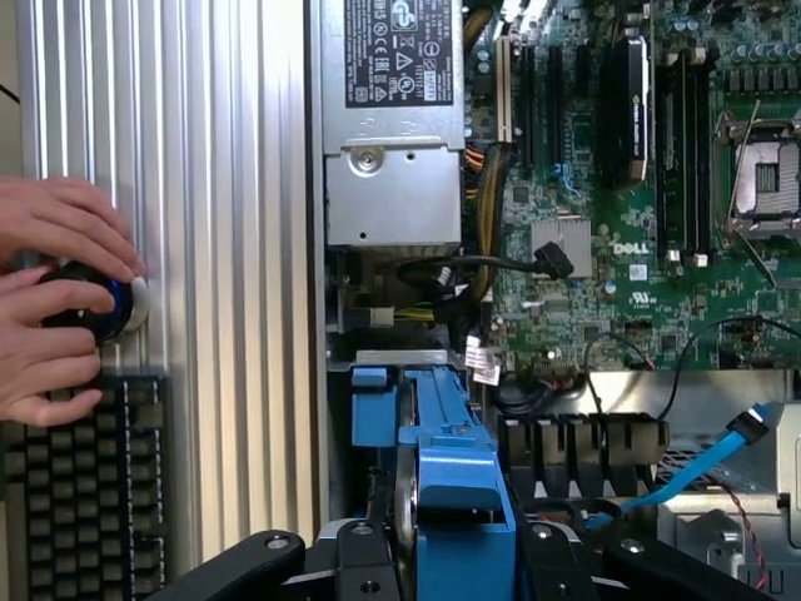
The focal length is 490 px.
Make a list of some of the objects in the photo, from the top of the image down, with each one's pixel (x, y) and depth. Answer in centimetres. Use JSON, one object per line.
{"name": "silver power supply", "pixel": [393, 110], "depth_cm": 22.9}
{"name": "green motherboard", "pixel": [702, 241], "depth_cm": 36.2}
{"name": "black power connector cable", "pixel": [553, 263], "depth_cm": 30.4}
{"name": "black keyboard", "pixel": [85, 497], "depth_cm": 37.6}

